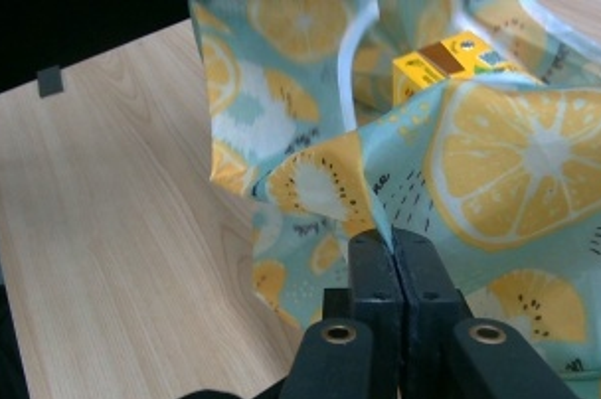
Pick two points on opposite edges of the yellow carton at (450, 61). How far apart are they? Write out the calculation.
True size ≈ 4.1 cm
Edge pixels: (393, 78), (492, 50)
Apparent size = √((492 - 393)² + (78 - 50)²) = 103 px
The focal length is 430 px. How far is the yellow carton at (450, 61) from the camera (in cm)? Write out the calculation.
Depth = focal length × true size / apparent size = 430 × 4.1 / 103 = 17.1 cm
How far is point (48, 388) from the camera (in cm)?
22.0
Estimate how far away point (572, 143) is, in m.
0.104
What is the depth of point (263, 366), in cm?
21.7
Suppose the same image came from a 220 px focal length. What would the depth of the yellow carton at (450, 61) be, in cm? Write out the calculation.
Depth = focal length × true size / apparent size = 220 × 4.1 / 103 = 8.8 cm
